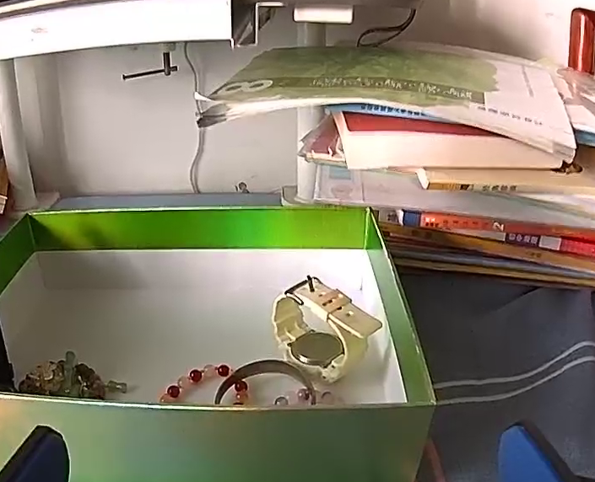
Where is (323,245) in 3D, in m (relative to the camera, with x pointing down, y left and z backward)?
(0.003, -0.020, -0.394)

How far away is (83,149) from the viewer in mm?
613

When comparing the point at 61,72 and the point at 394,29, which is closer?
the point at 394,29

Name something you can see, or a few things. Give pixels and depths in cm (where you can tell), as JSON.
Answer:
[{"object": "pale watch", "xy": [324, 328]}, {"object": "green box", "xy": [208, 450], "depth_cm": 21.4}]

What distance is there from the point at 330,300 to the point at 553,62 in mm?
482

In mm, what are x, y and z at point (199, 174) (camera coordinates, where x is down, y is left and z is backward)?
(-84, 121, -636)

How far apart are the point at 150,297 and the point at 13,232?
121 millimetres

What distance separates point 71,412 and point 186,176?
463 mm

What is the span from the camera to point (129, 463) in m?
0.219

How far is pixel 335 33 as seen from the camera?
0.501m

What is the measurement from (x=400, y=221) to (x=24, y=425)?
28.7 cm

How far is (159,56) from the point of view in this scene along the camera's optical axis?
1.851ft

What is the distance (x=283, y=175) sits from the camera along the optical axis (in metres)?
0.640

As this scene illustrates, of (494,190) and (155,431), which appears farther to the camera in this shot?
(494,190)

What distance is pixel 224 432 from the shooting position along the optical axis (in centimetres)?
20.8

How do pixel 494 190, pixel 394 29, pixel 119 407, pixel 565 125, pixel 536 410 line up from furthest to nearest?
pixel 394 29 > pixel 494 190 > pixel 565 125 > pixel 536 410 > pixel 119 407

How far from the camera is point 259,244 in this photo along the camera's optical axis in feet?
1.289

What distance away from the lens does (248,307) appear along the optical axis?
0.384 m
